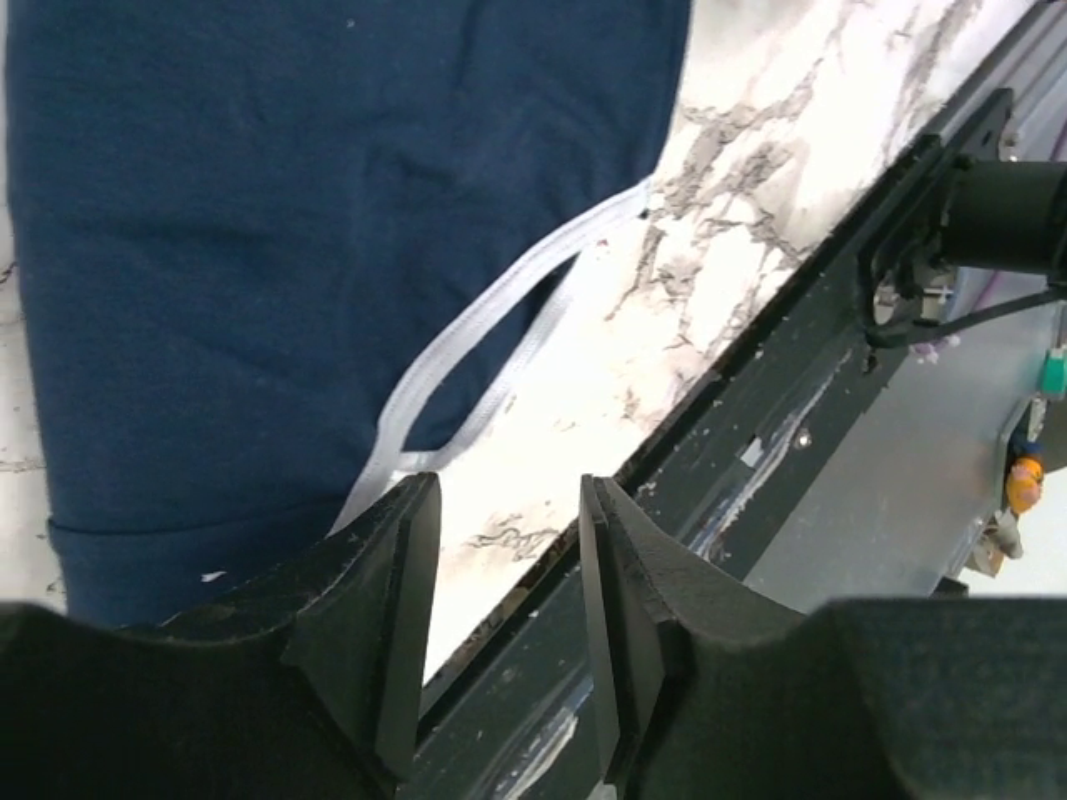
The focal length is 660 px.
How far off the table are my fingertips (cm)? 5.3 cm
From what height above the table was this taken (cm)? 15.7 cm
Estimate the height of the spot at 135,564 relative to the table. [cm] 2.5 cm
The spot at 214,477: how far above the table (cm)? 2.5 cm
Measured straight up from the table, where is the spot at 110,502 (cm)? 2.1 cm
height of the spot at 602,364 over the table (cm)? 0.0 cm
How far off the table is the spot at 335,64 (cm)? 1.6 cm
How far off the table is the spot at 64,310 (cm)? 1.8 cm
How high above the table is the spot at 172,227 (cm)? 1.9 cm
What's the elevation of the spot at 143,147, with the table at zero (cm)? 1.9 cm
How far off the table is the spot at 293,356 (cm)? 1.9 cm
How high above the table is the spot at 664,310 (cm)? 0.0 cm
